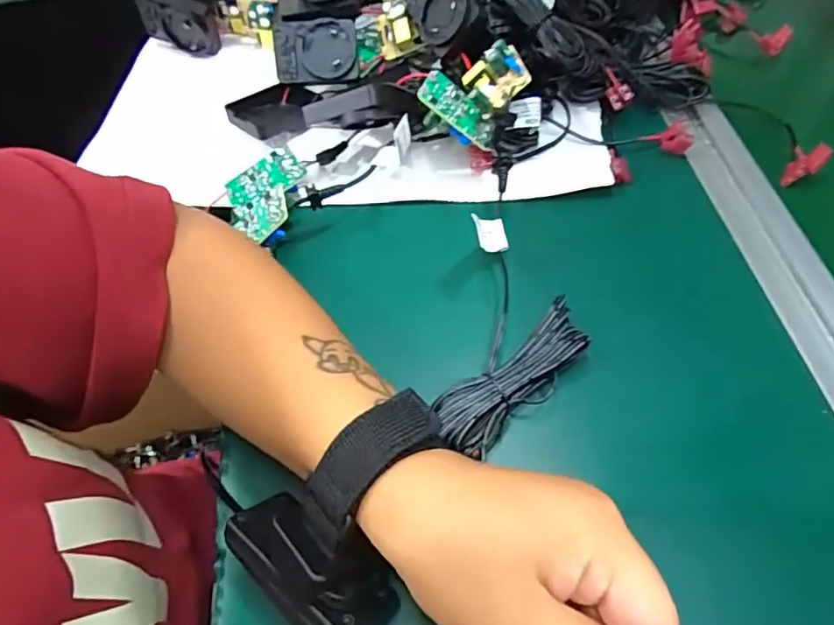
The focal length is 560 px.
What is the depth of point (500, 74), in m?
0.333
